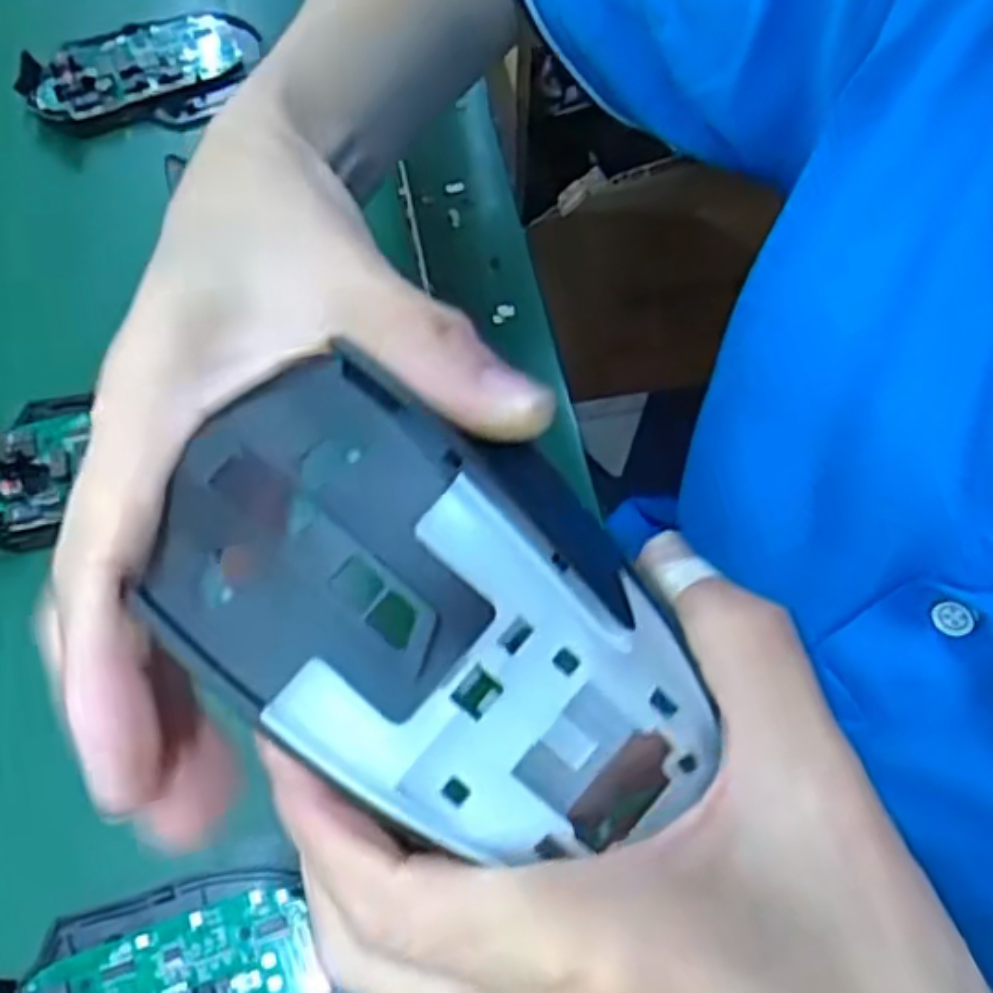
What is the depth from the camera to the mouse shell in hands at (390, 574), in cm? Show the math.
Edge pixels: (192, 435), (697, 802)
Physical span across the line of sight: about 11.3 cm
Span in pixels = sqrt((697 - 192)^2 + (802 - 435)^2) = 624 px
Focal length: about 1040 px
Distance = focal length * physical span / span in pixels = 1040 * 11.3 / 624 = 18.8 cm
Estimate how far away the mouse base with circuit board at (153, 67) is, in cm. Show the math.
Edge pixels: (17, 93), (261, 48)
Physical span across the line of sight: about 12.2 cm
Span in pixels = sqrt((261 - 17)^2 + (93 - 48)^2) = 248 px
Distance = focal length * physical span / span in pixels = 1040 * 12.2 / 248 = 51.2 cm
